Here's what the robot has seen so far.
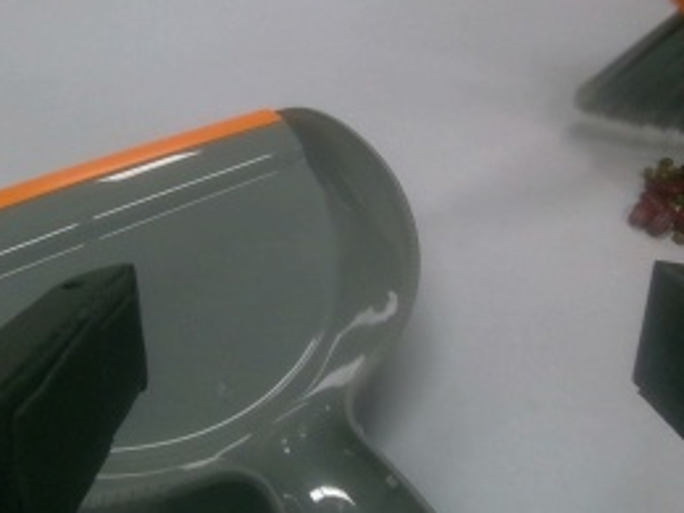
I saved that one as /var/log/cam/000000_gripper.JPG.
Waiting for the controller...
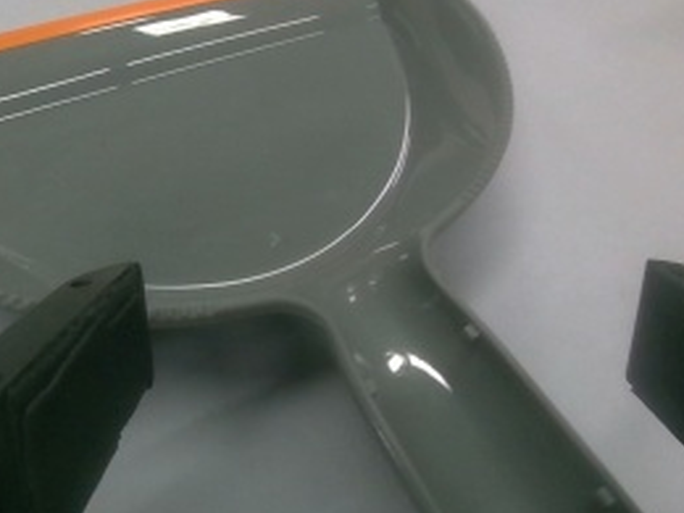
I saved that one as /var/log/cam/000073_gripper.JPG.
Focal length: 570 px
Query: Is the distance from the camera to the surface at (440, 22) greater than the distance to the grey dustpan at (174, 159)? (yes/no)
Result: yes
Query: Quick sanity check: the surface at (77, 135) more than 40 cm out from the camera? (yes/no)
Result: no
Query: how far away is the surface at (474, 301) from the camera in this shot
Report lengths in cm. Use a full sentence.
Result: As far as I can tell, the surface at (474, 301) is 15 cm from the camera.
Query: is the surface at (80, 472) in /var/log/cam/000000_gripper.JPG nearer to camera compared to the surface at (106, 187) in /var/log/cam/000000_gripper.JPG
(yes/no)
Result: yes
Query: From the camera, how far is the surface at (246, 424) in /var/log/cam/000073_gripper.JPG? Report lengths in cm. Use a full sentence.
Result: Along the camera's viewing axis, the surface at (246, 424) in /var/log/cam/000073_gripper.JPG is 13 cm out.
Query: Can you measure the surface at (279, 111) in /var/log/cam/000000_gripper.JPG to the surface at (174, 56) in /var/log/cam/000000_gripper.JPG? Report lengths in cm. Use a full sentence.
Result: The distance from the surface at (279, 111) in /var/log/cam/000000_gripper.JPG to the surface at (174, 56) in /var/log/cam/000000_gripper.JPG is 7 cm.
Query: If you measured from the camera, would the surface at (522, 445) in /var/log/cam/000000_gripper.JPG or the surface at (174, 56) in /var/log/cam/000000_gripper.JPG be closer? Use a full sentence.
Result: Between the surface at (522, 445) in /var/log/cam/000000_gripper.JPG and the surface at (174, 56) in /var/log/cam/000000_gripper.JPG, the one that comes first in depth is the surface at (522, 445) in /var/log/cam/000000_gripper.JPG.
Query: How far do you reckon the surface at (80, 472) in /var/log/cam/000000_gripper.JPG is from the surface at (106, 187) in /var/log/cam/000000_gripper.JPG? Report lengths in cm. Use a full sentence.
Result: Measured point to point, the surface at (80, 472) in /var/log/cam/000000_gripper.JPG and the surface at (106, 187) in /var/log/cam/000000_gripper.JPG are 16 cm apart.
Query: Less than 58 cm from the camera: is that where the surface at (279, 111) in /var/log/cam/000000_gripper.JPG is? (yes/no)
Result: yes
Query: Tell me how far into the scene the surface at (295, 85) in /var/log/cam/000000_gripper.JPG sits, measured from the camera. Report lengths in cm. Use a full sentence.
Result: The surface at (295, 85) in /var/log/cam/000000_gripper.JPG has a depth from the camera of 28 cm.
